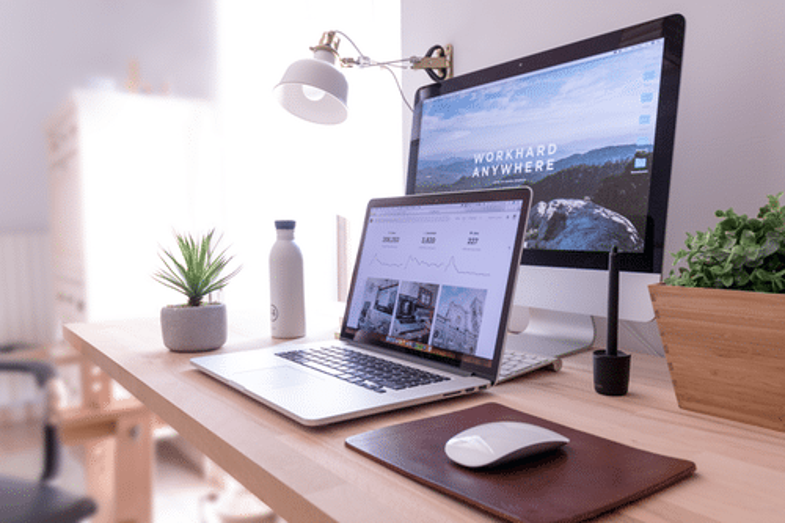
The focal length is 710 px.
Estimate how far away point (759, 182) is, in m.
1.003
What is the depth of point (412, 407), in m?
0.783
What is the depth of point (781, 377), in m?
0.697
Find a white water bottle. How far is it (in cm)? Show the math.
Position in the image: (286, 285)
Endpoints: (284, 220), (288, 336)
Apparent size = sqrt((288 - 284)**2 + (336 - 220)**2) = 116 px
Physical size ~ 19.0 cm
Distance from the camera = focal length * physical size / apparent size = 710 * 19.0 / 116 = 116.3 cm
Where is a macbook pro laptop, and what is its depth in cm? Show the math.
Position in the image: (402, 313)
Endpoints: (277, 410), (528, 212)
Apparent size = sqrt((528 - 277)**2 + (410 - 212)**2) = 320 px
Physical size ~ 41.2 cm
Distance from the camera = focal length * physical size / apparent size = 710 * 41.2 / 320 = 91.4 cm
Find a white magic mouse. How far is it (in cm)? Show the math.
Position in the image: (501, 443)
Endpoints: (445, 449), (567, 438)
Apparent size = sqrt((567 - 445)**2 + (449 - 438)**2) = 122 px
Physical size ~ 10.8 cm
Distance from the camera = focal length * physical size / apparent size = 710 * 10.8 / 122 = 62.9 cm
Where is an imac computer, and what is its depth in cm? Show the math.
Position in the image: (567, 168)
Endpoints: (561, 49), (576, 347)
Apparent size = sqrt((576 - 561)**2 + (347 - 49)**2) = 298 px
Physical size ~ 42.2 cm
Distance from the camera = focal length * physical size / apparent size = 710 * 42.2 / 298 = 100.5 cm
